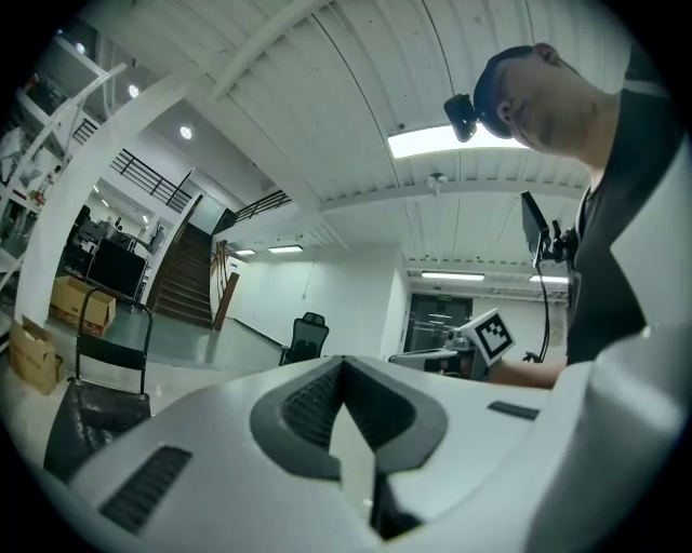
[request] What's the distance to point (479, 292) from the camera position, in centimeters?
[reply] about 375.8 cm
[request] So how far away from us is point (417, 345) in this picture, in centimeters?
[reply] about 447.3 cm
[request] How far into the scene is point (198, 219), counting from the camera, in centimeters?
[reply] about 556.3 cm
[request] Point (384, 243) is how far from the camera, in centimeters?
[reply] about 320.3 cm
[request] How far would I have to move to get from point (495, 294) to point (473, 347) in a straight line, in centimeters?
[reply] about 521.2 cm
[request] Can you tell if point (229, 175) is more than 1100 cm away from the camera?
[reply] no
